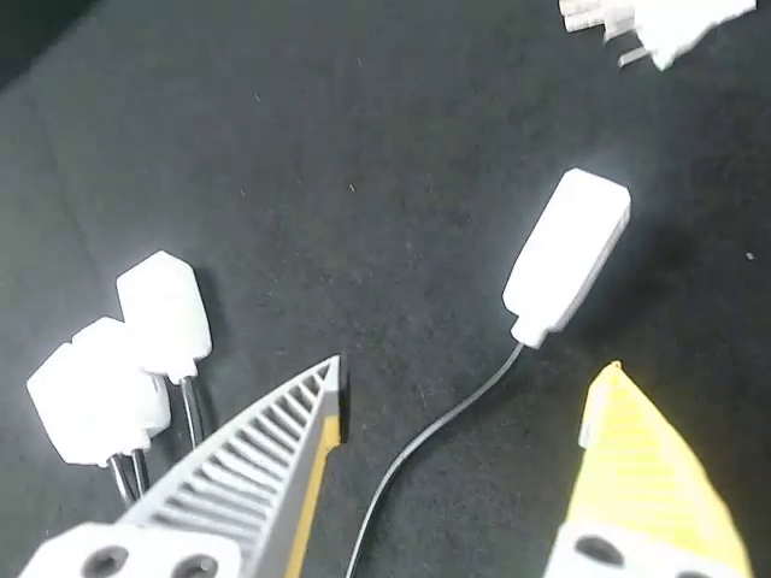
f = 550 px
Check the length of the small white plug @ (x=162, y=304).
close to 56 mm

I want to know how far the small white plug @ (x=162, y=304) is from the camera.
235 mm or so.

